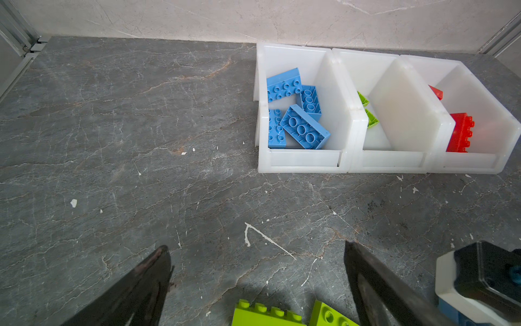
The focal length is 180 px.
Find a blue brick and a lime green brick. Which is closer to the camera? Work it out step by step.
Blue brick: at (301, 126), depth ≈ 25.1 cm
Lime green brick: at (248, 316), depth ≈ 15.5 cm
Comparison: 15.5 < 25.1
Answer: lime green brick
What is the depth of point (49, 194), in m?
0.214
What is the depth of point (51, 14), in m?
0.356
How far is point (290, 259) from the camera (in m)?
0.208
